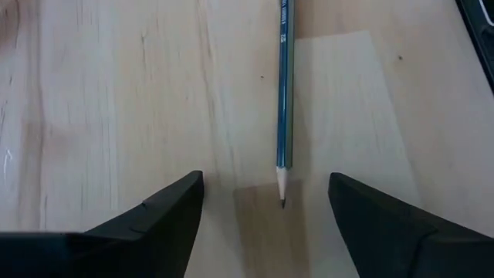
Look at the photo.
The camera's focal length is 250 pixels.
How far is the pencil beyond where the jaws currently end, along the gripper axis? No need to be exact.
Around 4 centimetres to go.
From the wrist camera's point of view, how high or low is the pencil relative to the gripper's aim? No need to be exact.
Jog 6 centimetres up.
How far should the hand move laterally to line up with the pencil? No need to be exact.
Around 1 centimetre to the right.
